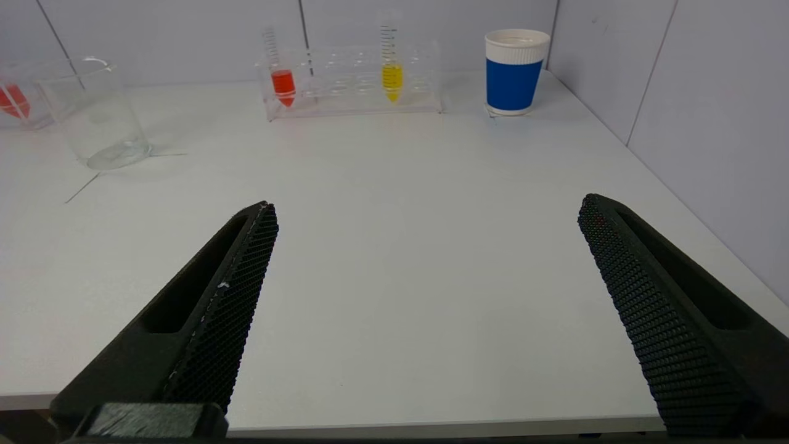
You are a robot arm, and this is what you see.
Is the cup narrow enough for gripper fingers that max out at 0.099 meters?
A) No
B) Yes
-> B
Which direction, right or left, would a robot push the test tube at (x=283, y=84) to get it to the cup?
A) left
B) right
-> B
